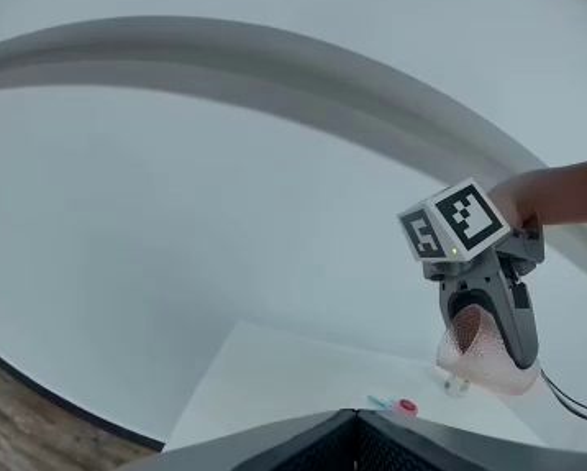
Taking 15 inches as the threshold, is the surface at (243,82) beyond it from the camera? yes
If I'm looking through this camera, how far away is the surface at (471,163), in inches? Leave out the unit. 26.2
Could you estimate how far the surface at (286,89) is from the camera, in inches? Leave out the unit. 27.7
